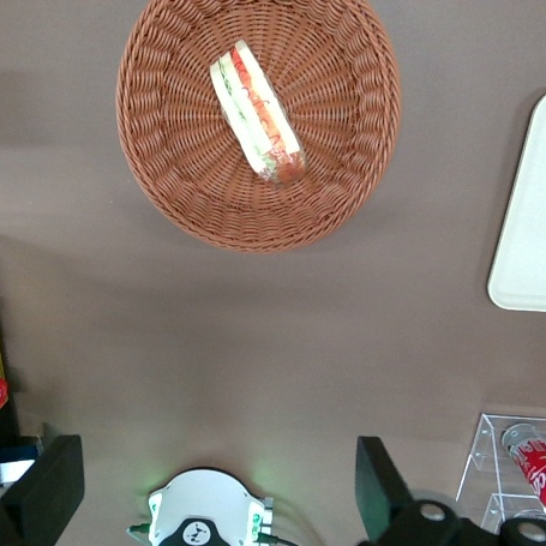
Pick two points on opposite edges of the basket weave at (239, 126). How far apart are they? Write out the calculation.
Real span ~ 29.1 cm
Edge pixels: (119, 126), (397, 126)
Span in pixels = 397 - 119 = 278 px
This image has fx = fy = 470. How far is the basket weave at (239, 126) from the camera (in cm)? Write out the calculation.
Depth = focal length * real span / span in pixels = 470 * 29.1 / 278 = 49.2 cm
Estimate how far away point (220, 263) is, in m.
0.602
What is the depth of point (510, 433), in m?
0.663
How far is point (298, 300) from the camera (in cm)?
61.7
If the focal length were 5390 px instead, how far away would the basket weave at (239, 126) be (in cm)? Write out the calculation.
Depth = focal length * real span / span in pixels = 5390 * 29.1 / 278 = 564.2 cm
